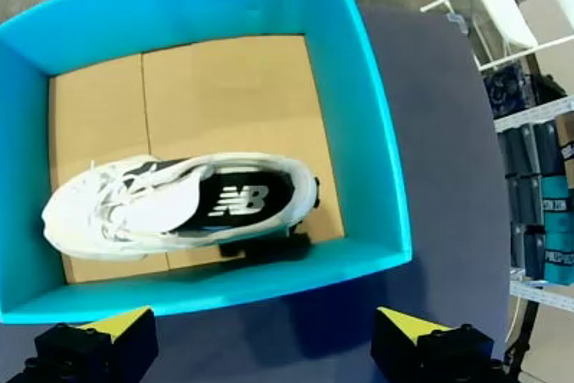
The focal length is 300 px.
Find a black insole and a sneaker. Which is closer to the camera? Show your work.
Black insole: at (238, 200), depth ≈ 29.6 cm
Sneaker: at (135, 208), depth ≈ 23.9 cm
Depths: 23.9 < 29.6
Closer to the camera: sneaker
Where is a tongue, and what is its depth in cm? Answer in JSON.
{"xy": [167, 205], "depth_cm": 22.6}
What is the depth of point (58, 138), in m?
0.318
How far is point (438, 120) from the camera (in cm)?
38.0
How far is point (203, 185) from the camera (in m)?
0.291
